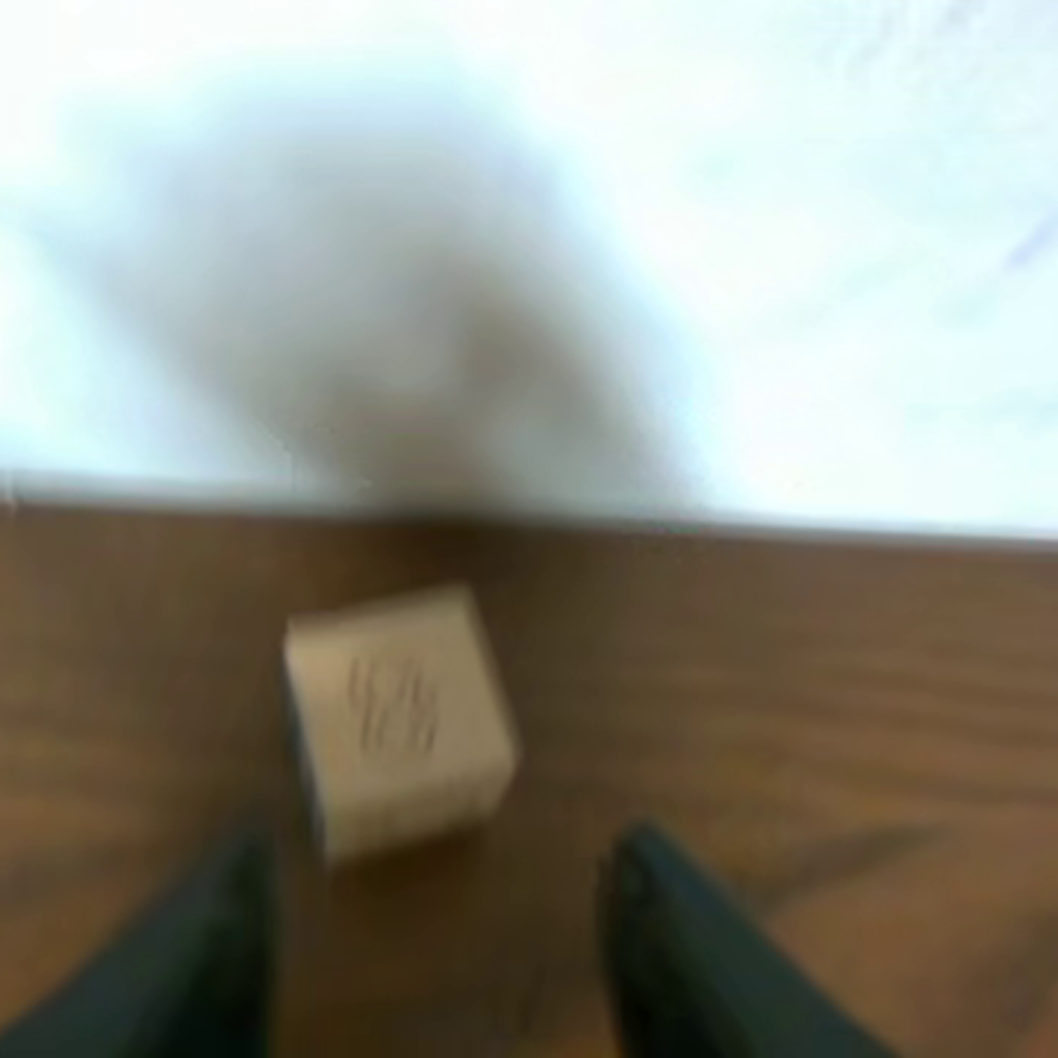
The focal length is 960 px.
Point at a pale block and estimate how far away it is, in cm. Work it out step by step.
Position in the image: (405, 723)
Endpoints: (302, 743), (501, 702)
Size in the image = √((501 - 302)² + (743 - 702)²) = 203 px
Actual size ≈ 3.1 cm
Depth = focal length · actual size / size in the image = 960 · 3.1 / 203 = 14.7 cm
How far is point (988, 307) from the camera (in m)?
0.155
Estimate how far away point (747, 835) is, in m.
0.176
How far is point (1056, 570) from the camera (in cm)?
21.6
